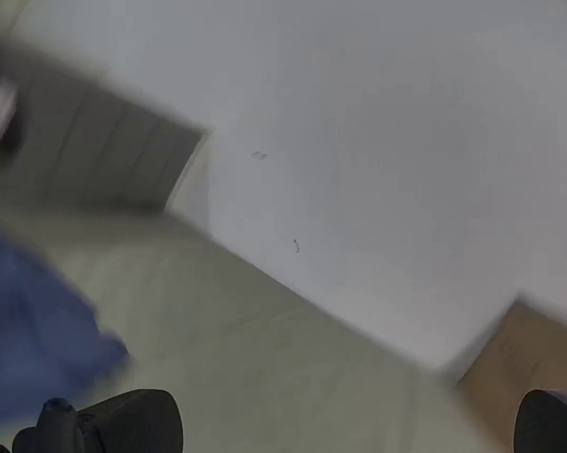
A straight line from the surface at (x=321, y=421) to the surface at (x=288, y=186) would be 88.2cm long.
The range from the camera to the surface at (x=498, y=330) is 98.6cm.
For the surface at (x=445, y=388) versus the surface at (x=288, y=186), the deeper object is the surface at (x=288, y=186).
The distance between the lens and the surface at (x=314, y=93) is 116.7cm.
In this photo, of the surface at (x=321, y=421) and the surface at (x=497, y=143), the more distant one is the surface at (x=497, y=143).
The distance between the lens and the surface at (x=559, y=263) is 90.1cm.
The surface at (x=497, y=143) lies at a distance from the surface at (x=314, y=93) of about 78.2cm.
